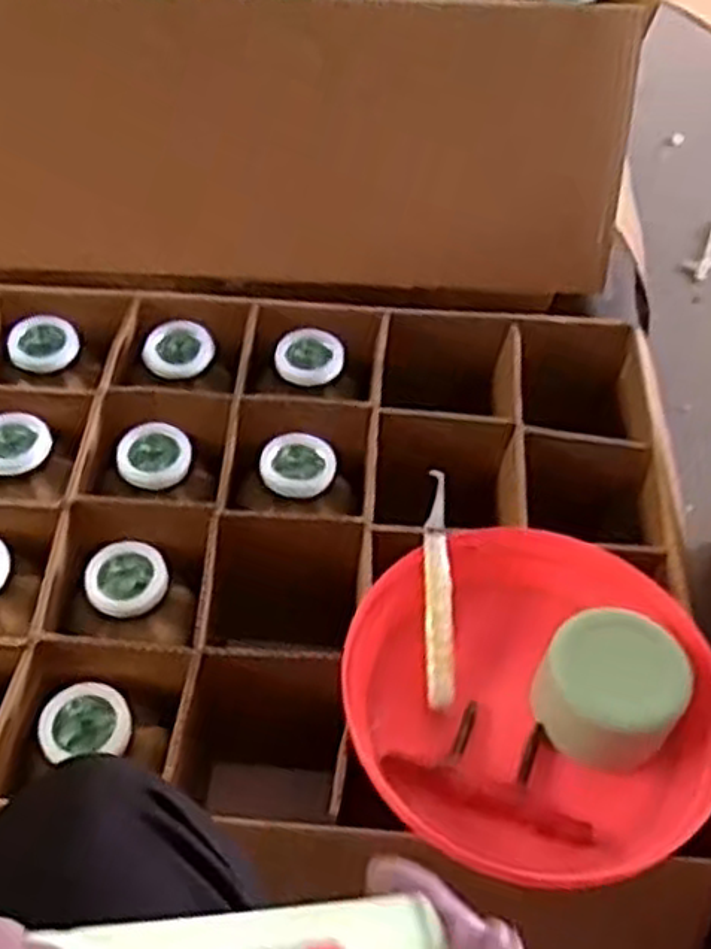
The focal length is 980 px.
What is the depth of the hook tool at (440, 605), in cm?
64.2
